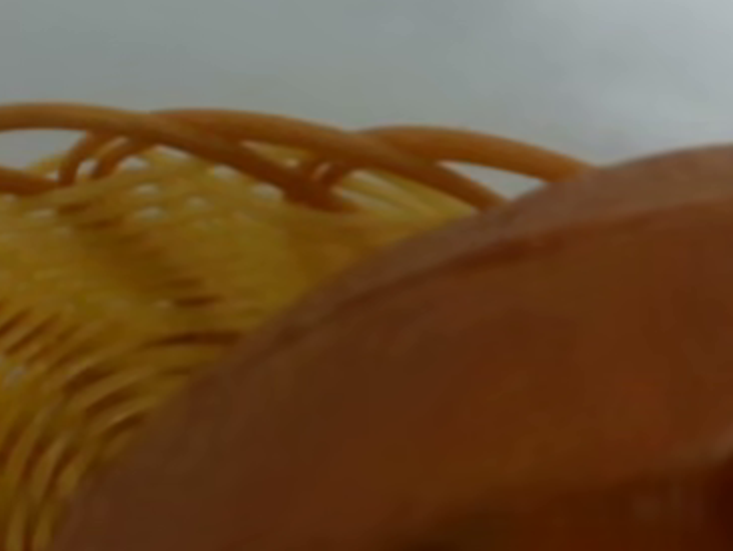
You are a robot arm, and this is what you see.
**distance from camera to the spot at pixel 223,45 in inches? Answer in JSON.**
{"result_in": 6.6}

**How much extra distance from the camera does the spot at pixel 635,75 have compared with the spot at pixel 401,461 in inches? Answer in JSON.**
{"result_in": 3.2}

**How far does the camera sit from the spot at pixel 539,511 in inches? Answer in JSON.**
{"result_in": 3.1}

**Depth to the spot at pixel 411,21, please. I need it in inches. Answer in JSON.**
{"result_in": 6.5}

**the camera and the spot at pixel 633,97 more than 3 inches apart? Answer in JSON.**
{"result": true}

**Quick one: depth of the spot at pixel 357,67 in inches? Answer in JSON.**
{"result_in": 6.5}

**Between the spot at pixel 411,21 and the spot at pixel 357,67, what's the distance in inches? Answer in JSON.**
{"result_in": 0.4}

